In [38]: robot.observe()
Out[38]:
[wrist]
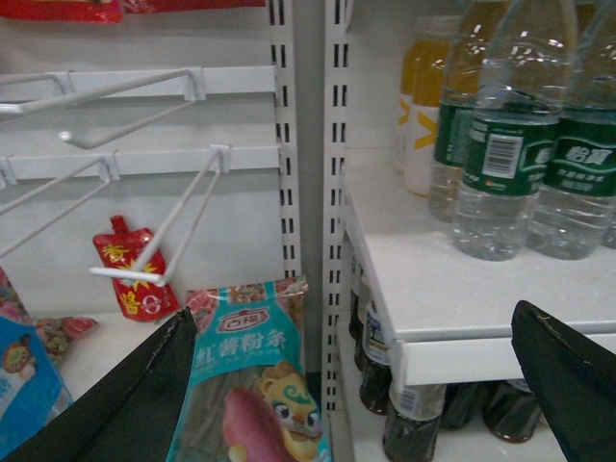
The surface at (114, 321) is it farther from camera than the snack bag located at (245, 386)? yes
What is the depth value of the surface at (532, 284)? 301 mm
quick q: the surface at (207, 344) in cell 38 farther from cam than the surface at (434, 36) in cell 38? yes
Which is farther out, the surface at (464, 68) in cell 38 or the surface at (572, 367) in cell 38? the surface at (464, 68) in cell 38
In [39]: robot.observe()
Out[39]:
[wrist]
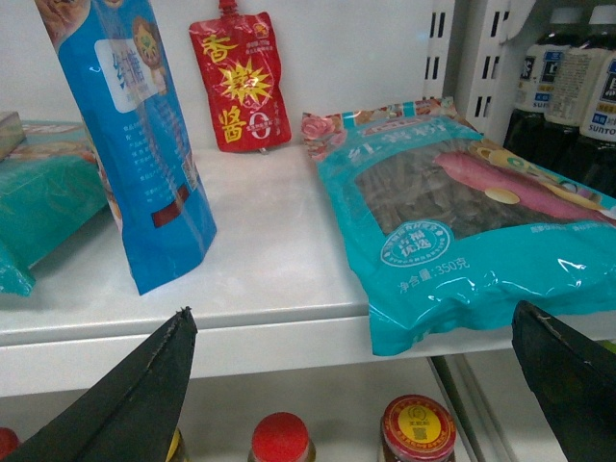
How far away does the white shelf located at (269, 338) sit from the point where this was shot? 223 mm
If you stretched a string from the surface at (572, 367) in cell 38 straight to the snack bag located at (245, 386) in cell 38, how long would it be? 422 mm
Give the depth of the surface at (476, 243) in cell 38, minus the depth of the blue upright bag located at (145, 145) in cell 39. 112 mm
